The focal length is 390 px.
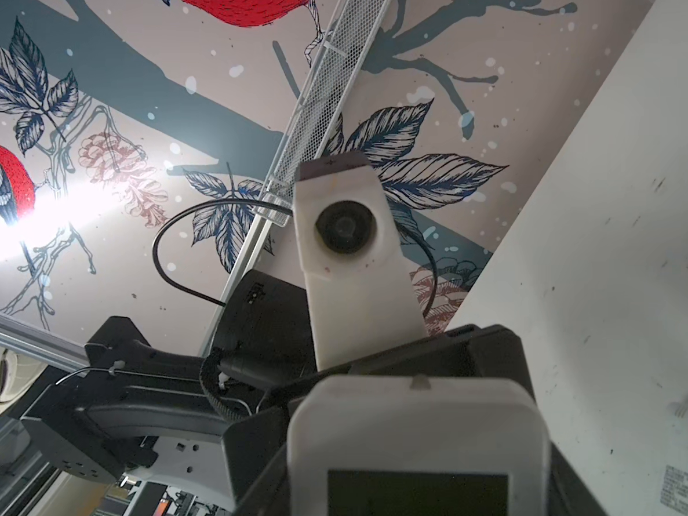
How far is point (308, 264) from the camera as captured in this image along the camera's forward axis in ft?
0.49

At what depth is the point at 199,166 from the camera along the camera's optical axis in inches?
28.06

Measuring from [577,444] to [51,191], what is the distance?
0.87 metres

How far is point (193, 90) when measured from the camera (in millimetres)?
661

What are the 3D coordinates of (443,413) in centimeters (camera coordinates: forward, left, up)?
(7.7, -2.0, -2.9)

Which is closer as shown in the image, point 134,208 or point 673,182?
point 673,182

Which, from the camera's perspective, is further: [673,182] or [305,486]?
[673,182]

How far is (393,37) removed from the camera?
22.57 inches

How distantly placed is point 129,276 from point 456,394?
2.795 feet

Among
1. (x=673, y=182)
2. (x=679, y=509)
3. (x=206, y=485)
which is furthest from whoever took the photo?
(x=206, y=485)

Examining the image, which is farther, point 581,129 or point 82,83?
point 82,83

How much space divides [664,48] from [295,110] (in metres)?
0.48

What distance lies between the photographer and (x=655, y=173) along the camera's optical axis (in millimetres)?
325

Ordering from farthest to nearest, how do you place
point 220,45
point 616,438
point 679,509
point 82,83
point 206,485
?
point 82,83 > point 220,45 > point 206,485 > point 616,438 > point 679,509

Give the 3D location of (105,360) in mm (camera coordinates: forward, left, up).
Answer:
(374, 191, -78)

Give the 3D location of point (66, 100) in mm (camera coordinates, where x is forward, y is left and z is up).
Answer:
(703, 426, 237)

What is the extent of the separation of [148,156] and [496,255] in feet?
1.96

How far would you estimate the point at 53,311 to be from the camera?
884 millimetres

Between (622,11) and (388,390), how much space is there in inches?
26.83

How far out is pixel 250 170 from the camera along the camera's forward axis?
0.70m

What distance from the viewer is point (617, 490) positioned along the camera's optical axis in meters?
0.26

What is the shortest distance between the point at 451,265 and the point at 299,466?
2.171 feet

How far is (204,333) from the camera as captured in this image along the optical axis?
0.86 m
